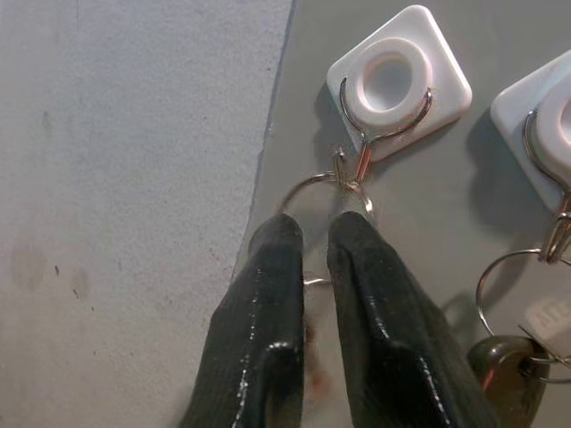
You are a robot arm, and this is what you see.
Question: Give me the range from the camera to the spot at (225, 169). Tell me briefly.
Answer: The depth at the spot at (225, 169) is 18.3 cm.

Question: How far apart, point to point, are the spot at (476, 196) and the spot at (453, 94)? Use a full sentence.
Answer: The straight-line distance between the spot at (476, 196) and the spot at (453, 94) is 3.3 cm.

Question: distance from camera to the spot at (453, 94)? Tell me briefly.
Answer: The spot at (453, 94) sits 11.1 cm from the camera.

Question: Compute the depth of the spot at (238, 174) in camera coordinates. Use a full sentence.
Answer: The z-distance from the camera to the spot at (238, 174) is 17.8 cm.

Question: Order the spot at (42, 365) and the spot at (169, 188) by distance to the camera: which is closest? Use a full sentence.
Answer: Of the spot at (42, 365) and the spot at (169, 188), nearest the camera position is the spot at (169, 188).

